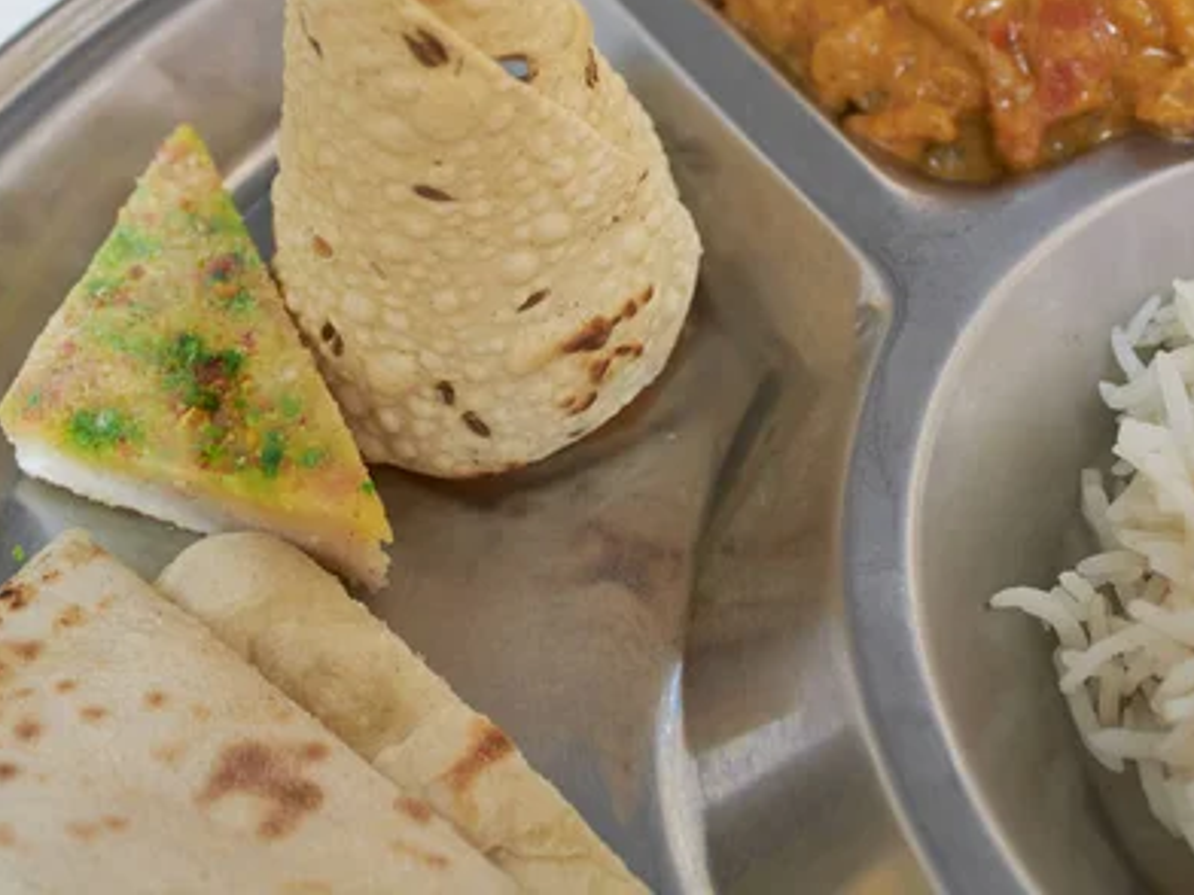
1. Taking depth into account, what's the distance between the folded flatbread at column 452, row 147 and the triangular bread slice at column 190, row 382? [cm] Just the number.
6.1
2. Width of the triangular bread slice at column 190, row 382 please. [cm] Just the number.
4.4
